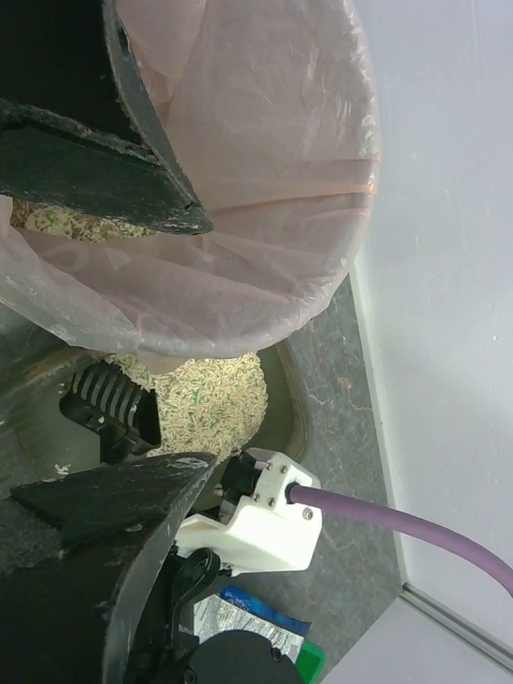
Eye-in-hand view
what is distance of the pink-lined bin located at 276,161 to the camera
Roughly 0.312 m
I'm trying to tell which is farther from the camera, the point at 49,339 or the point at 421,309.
The point at 421,309
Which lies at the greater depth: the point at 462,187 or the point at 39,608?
The point at 462,187
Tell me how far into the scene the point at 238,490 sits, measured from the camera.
Roughly 0.192 m
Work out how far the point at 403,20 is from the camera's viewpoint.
Roughly 0.489 m
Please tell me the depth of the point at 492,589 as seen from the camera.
Roughly 0.710 m
